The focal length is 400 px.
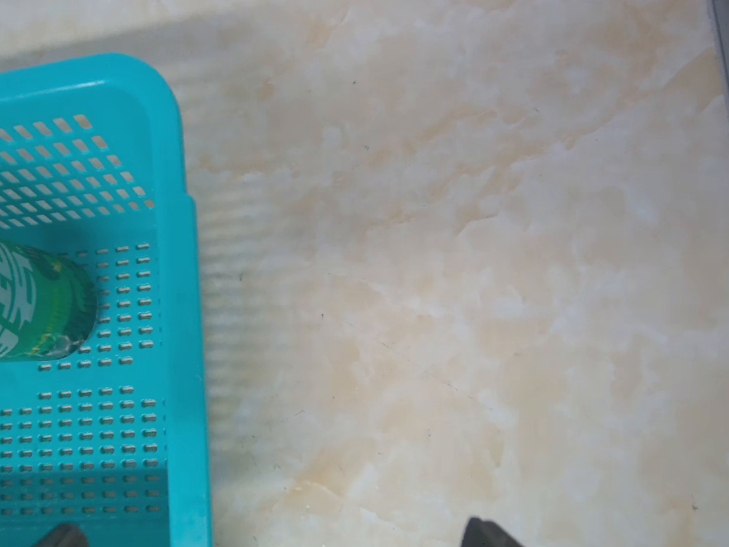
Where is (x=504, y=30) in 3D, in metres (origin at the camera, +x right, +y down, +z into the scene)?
(0.081, -0.139, 0.280)

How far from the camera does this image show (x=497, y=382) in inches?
9.85

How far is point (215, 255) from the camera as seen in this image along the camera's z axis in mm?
248

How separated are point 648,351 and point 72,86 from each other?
0.319 m

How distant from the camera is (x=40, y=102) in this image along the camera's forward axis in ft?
0.502

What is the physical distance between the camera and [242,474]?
0.758 ft

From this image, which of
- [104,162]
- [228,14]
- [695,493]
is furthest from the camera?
[228,14]

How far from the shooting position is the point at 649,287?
0.264 m

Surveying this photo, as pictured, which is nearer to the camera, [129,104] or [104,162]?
[129,104]

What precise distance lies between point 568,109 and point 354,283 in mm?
159

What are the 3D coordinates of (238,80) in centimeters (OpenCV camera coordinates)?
(-8.7, -12.2, 26.5)

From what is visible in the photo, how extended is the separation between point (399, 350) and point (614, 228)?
137mm

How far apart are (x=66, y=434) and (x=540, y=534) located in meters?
0.295

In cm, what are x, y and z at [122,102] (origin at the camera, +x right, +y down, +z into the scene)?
(-10.5, -7.0, 15.8)

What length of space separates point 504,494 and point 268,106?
26.4cm

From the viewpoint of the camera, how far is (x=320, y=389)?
0.793 feet

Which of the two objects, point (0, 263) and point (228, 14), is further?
point (228, 14)

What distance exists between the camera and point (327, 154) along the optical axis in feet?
0.858

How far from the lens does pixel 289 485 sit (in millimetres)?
233

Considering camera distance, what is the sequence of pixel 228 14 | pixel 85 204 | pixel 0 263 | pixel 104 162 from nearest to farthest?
pixel 0 263 → pixel 104 162 → pixel 85 204 → pixel 228 14

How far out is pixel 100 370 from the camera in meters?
0.229

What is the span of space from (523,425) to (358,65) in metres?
0.229

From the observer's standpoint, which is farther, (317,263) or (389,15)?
(389,15)
